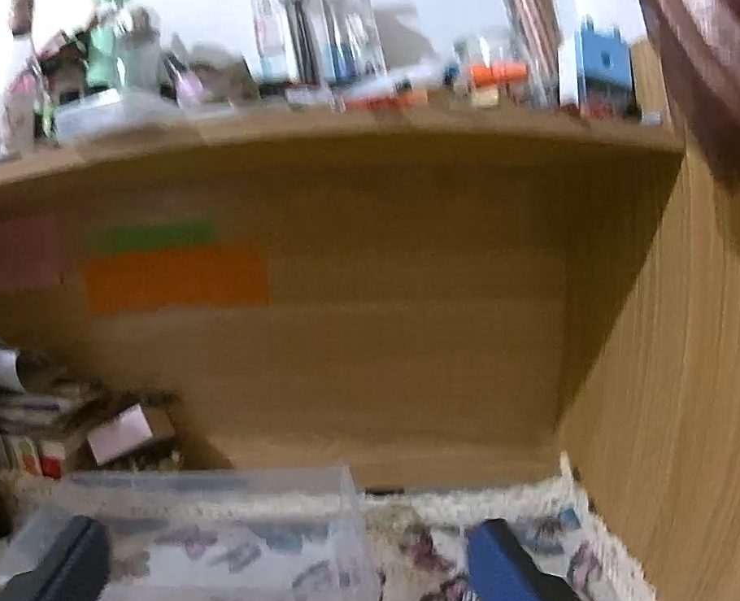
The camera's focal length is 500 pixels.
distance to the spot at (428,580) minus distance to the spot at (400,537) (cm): -6.3
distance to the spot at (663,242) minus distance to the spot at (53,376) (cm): -14.6
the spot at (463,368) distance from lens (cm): 52.6
